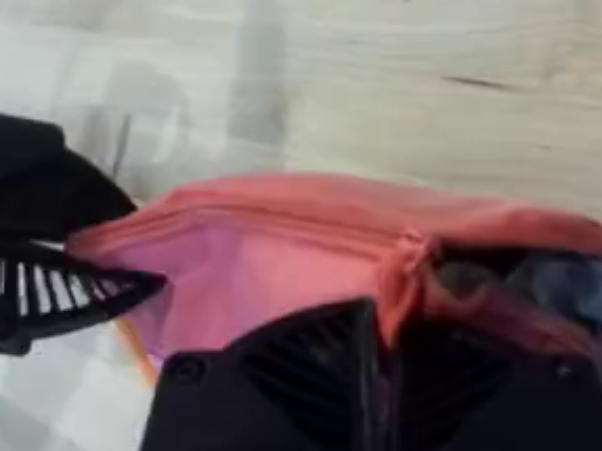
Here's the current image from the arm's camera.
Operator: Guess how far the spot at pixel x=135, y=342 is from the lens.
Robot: Roughly 0.367 m
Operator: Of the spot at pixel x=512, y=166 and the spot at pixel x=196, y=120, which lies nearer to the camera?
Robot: The spot at pixel x=512, y=166
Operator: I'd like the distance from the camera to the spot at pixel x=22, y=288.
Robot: Roughly 0.311 m
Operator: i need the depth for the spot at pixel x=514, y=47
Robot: Roughly 0.315 m
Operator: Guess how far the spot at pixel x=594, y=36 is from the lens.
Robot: Roughly 0.294 m
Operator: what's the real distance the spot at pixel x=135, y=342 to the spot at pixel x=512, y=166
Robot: Roughly 0.191 m
